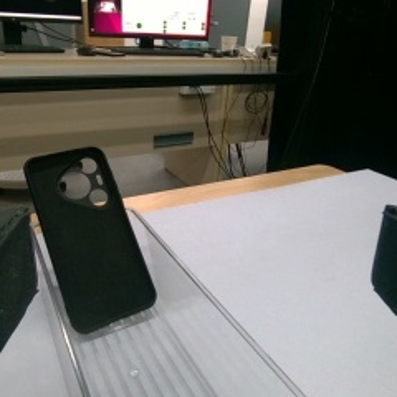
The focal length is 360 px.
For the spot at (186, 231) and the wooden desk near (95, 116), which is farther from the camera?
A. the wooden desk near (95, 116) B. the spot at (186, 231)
A
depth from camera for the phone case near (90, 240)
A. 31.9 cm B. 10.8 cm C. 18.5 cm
A
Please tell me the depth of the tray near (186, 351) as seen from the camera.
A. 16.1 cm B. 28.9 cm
B
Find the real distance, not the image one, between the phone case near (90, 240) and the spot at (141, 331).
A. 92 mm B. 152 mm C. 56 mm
A
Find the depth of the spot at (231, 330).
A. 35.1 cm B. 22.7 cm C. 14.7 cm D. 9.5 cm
B
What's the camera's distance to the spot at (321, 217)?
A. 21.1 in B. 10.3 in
A
